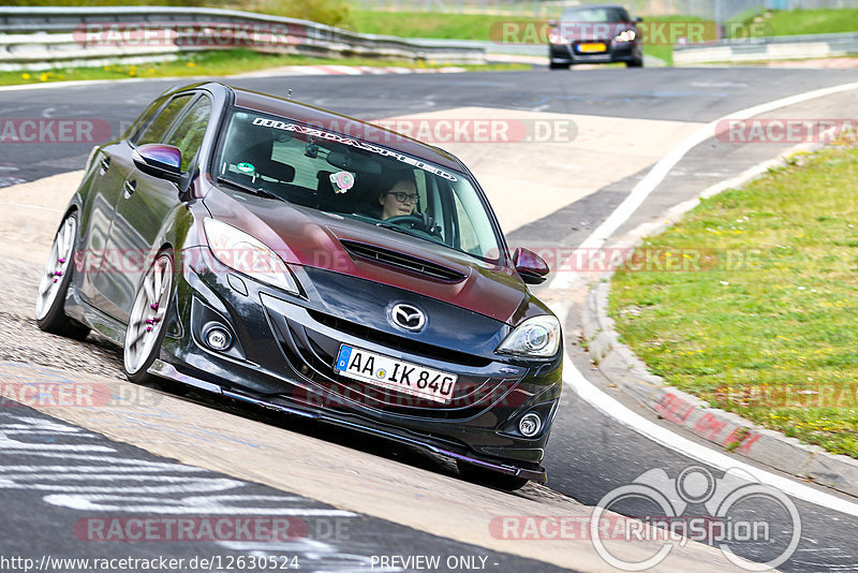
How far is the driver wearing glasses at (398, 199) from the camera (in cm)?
1265.6
